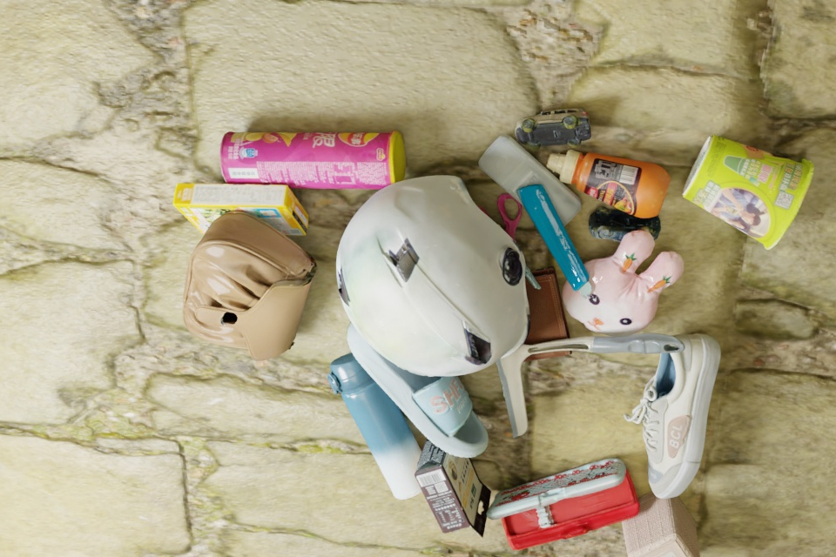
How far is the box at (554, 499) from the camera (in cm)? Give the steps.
Edges: (487, 517), (629, 473)
Real size parallel to the image plane ≈ 20.8 cm
Size in the image = sqrt((629 - 487)^2 + (517 - 473)^2) = 149 px
Focal length ≈ 800 px
Distance from the camera = focal length * real size / size in the image = 800 * 20.8 / 149 = 111.7 cm
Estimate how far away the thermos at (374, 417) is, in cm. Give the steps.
Edges: (341, 356), (419, 493)
Real size parallel to the image plane ≈ 21.9 cm
Size in the image = sqrt((419 - 341)^2 + (493 - 356)^2) = 158 px
Distance from the camera = focal length * real size / size in the image = 800 * 21.9 / 158 = 110.9 cm
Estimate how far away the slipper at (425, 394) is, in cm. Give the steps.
Edges: (350, 323), (475, 456)
Real size parallel to the image plane ≈ 24.2 cm
Size in the image = sqrt((475 - 350)^2 + (456 - 323)^2) = 183 px
Distance from the camera = focal length * real size / size in the image = 800 * 24.2 / 183 = 105.8 cm
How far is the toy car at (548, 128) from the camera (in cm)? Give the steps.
Edges: (515, 130), (590, 126)
Real size parallel to the image plane ≈ 9.1 cm
Size in the image = sqrt((590 - 515)^2 + (130 - 126)^2) = 75 px
Distance from the camera = focal length * real size / size in the image = 800 * 9.1 / 75 = 97.1 cm
